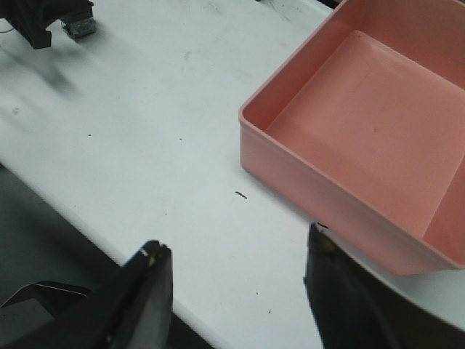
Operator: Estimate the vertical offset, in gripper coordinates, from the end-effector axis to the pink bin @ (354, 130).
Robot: Move the gripper 1.9 inches down.
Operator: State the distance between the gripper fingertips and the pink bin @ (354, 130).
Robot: It measures 15.1 inches.
